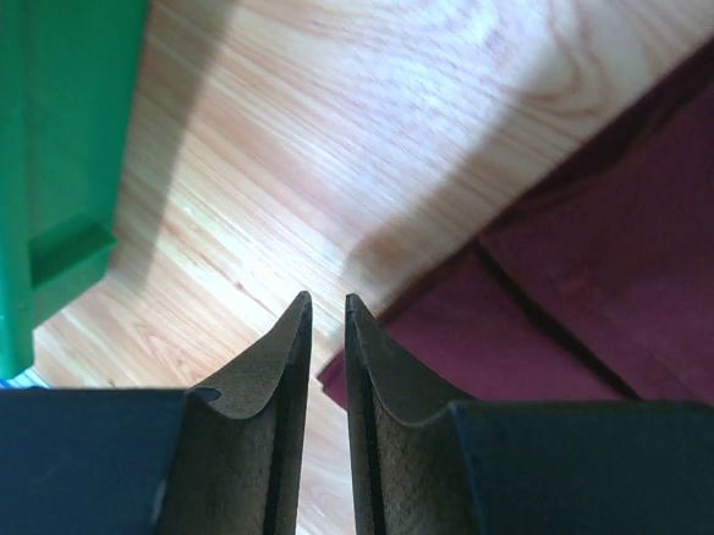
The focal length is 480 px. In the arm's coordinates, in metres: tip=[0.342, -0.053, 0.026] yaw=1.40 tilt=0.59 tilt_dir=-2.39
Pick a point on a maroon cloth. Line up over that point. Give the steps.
Maroon cloth: at (580, 297)
Where the gripper would land: (351, 284)
Gap right in the image ≈ 0.067 m
Gap up in the image ≈ 0.019 m, ignoring height (the point only appears below the landing spot because of the viewpoint)
Image right, in the arm's axes = (cos(yaw), sin(yaw)) = (cos(1.40), sin(1.40)) = (0.170, 0.985)
Image up, in the arm's axes = (-sin(yaw), cos(yaw)) = (-0.985, 0.170)
Move = gap right * image right + gap up * image up = 0.067 * (0.170, 0.985) + 0.019 * (-0.985, 0.170) = (-0.007, 0.069) m
Target = tip + move = (0.342, -0.053) + (-0.007, 0.069) = (0.335, 0.016) m
Distance to move = sqrt((-0.007)^2 + 0.069^2) = 0.069 m
Lined up to begin with (within 0.02 m)? 0.069 >= 0.02, so no
